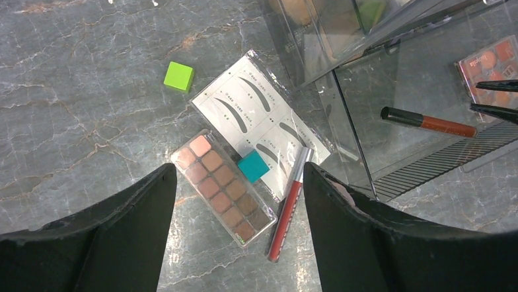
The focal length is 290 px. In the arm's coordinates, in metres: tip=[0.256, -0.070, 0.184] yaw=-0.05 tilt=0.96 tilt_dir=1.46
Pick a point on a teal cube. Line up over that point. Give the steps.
Teal cube: pixel (252, 165)
Going straight down, the gripper lands at: (226, 162)
Offset right in the image ≈ 0.026 m
Offset up in the image ≈ -0.003 m
Image right, in the arm's axes = (cos(yaw), sin(yaw)) = (cos(-0.05), sin(-0.05)) = (0.999, -0.050)
Image up, in the arm's axes = (-sin(yaw), cos(yaw)) = (0.050, 0.999)
Move = offset right × image right + offset up × image up = 0.026 × (0.999, -0.050) + (-0.003) × (0.050, 0.999) = (0.026, -0.004) m
New position = tip + move = (0.256, -0.070) + (0.026, -0.004) = (0.282, -0.074) m
Length of the move = √(0.026² + (-0.004)²) = 0.026 m
Lined up to begin with (within 0.02 m)? 0.026 ≥ 0.02, so no
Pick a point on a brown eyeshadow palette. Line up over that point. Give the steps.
Brown eyeshadow palette: pixel (201, 159)
Going straight down, the gripper lands at: (226, 162)
Offset right in the image ≈ -0.027 m
Offset up in the image ≈ 0.004 m
Image right, in the arm's axes = (cos(yaw), sin(yaw)) = (cos(-0.05), sin(-0.05)) = (0.999, -0.050)
Image up, in the arm's axes = (-sin(yaw), cos(yaw)) = (0.050, 0.999)
Move = offset right × image right + offset up × image up = -0.027 × (0.999, -0.050) + 0.004 × (0.050, 0.999) = (-0.027, 0.005) m
New position = tip + move = (0.256, -0.070) + (-0.027, 0.005) = (0.229, -0.065) m
Length of the move = √((-0.027)² + 0.005²) = 0.027 m
Lined up to begin with (within 0.02 m)? 0.027 ≥ 0.02, so no
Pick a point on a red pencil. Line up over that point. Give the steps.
Red pencil: pixel (306, 152)
Going straight down, the gripper lands at: (226, 162)
Offset right in the image ≈ 0.091 m
Offset up in the image ≈ 0.012 m
Image right, in the arm's axes = (cos(yaw), sin(yaw)) = (cos(-0.05), sin(-0.05)) = (0.999, -0.050)
Image up, in the arm's axes = (-sin(yaw), cos(yaw)) = (0.050, 0.999)
Move = offset right × image right + offset up × image up = 0.091 × (0.999, -0.050) + 0.012 × (0.050, 0.999) = (0.092, 0.007) m
New position = tip + move = (0.256, -0.070) + (0.092, 0.007) = (0.348, -0.063) m
Length of the move = √(0.092² + 0.007²) = 0.092 m
Lined up to begin with (within 0.02 m)? 0.092 ≥ 0.02, so no
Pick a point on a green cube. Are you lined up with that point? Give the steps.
Green cube: pixel (180, 73)
Going straight down, the gripper lands at: (226, 162)
Offset right in the image ≈ -0.049 m
Offset up in the image ≈ 0.093 m
Image right, in the arm's axes = (cos(yaw), sin(yaw)) = (cos(-0.05), sin(-0.05)) = (0.999, -0.050)
Image up, in the arm's axes = (-sin(yaw), cos(yaw)) = (0.050, 0.999)
Move = offset right × image right + offset up × image up = -0.049 × (0.999, -0.050) + 0.093 × (0.050, 0.999) = (-0.044, 0.095) m
New position = tip + move = (0.256, -0.070) + (-0.044, 0.095) = (0.212, 0.025) m
Length of the move = √((-0.044)² + 0.095²) = 0.105 m
Lined up (within 0.02 m)? 0.105 ≥ 0.02, so no
